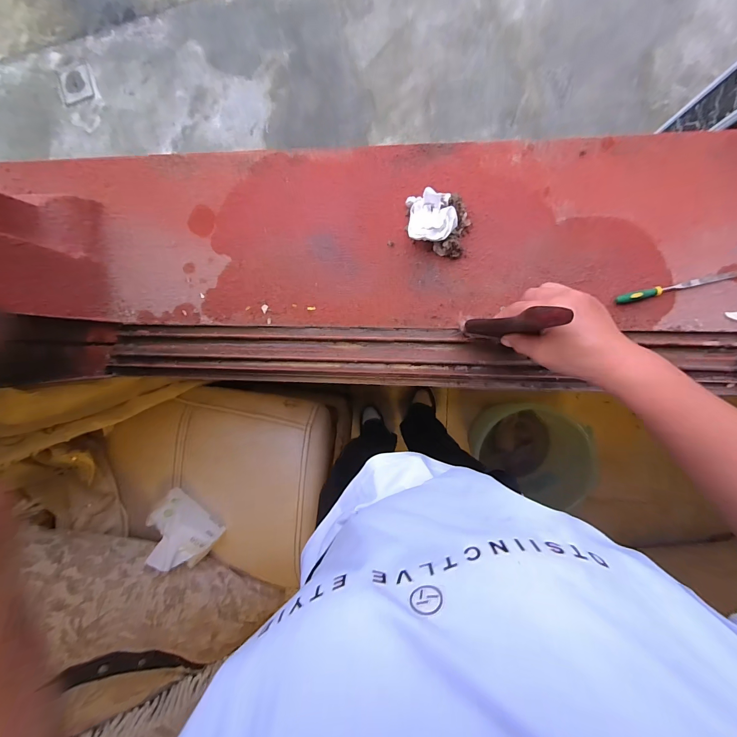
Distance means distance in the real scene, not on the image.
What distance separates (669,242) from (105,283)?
0.791 meters

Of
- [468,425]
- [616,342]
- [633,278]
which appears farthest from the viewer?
[468,425]

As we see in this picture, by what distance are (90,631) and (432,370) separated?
0.832m

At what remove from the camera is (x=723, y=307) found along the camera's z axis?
426 millimetres

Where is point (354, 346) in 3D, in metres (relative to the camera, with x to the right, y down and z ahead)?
(-0.020, -0.032, 0.471)

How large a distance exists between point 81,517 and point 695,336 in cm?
120.7

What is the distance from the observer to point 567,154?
43.8 cm

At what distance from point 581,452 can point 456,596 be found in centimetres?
93.4

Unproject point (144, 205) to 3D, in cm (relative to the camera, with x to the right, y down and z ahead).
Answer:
(-33.6, -24.5, 49.9)

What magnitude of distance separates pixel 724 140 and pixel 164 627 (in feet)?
4.116

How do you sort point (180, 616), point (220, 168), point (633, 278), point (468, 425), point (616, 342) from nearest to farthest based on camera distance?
point (616, 342) < point (633, 278) < point (220, 168) < point (180, 616) < point (468, 425)

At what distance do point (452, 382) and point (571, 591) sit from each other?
11.54 inches

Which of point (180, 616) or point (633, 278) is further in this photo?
point (180, 616)

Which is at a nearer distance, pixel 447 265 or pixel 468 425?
pixel 447 265

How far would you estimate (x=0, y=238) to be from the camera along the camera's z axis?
1.239 feet

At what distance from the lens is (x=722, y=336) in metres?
0.422

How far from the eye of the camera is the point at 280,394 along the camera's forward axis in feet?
2.693

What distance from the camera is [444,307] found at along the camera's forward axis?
46.2 centimetres

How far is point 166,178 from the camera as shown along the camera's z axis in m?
0.490

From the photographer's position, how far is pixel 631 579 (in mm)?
194

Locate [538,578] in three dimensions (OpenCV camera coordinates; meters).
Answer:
(0.091, 0.112, 0.178)

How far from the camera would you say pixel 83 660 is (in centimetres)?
64.1

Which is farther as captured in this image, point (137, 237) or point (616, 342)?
point (137, 237)
